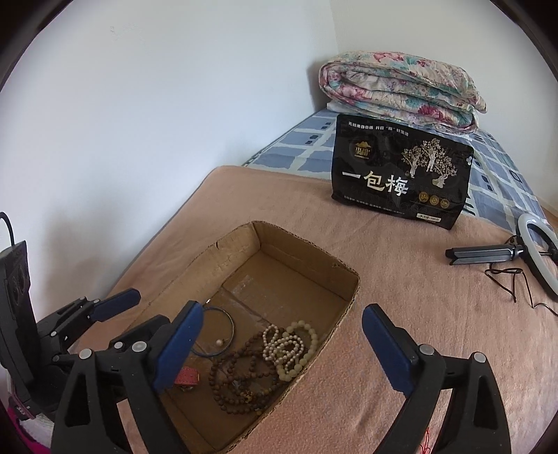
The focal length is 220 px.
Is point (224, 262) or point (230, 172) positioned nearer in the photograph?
point (224, 262)

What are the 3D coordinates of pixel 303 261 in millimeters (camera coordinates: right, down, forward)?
(29, 24, 267)

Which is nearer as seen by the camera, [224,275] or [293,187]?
[224,275]

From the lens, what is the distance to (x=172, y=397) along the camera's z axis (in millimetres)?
185

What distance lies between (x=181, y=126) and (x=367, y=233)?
0.420m

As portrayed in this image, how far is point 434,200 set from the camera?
274 mm

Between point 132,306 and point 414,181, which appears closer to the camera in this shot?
point 132,306

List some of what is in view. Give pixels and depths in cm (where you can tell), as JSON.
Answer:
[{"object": "brown bead string", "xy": [241, 377]}, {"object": "pearl necklace", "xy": [283, 344]}, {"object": "red watch strap", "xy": [187, 379], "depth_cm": 16.7}, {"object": "open cardboard box", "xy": [349, 279], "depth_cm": 21.8}, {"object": "folded floral quilt", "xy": [401, 87], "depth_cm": 59.3}, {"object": "black snack bag", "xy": [401, 174], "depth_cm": 28.9}]

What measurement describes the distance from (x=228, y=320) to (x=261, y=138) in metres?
0.557

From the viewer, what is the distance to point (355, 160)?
1.013 feet

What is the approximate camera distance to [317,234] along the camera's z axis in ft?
1.083

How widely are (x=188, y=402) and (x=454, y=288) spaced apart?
378 millimetres

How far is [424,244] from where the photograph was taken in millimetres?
285

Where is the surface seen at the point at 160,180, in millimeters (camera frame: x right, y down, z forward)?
(-245, -126, 377)

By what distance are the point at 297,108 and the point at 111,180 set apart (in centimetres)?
72.5

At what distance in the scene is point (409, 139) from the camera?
0.253 m

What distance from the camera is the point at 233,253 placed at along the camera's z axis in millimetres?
288

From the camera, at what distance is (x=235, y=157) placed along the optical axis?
0.549 metres
